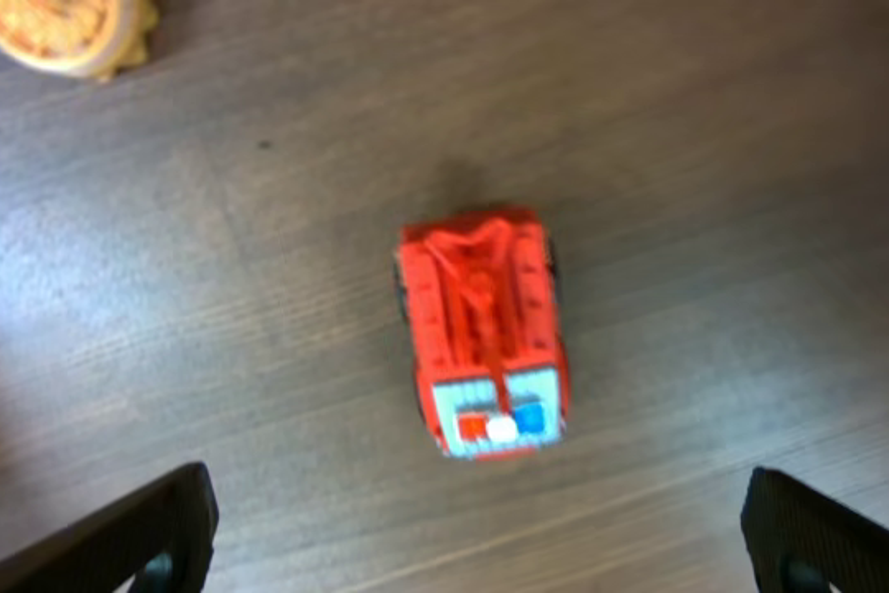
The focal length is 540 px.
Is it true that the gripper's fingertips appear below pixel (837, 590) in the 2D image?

no

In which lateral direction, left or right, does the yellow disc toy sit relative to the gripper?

left

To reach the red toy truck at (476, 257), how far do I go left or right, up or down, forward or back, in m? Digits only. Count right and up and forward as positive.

[-0.003, +0.015, +0.077]

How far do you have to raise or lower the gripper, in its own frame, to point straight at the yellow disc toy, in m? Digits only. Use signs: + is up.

+0.076

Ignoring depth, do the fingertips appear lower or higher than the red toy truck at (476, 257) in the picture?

lower

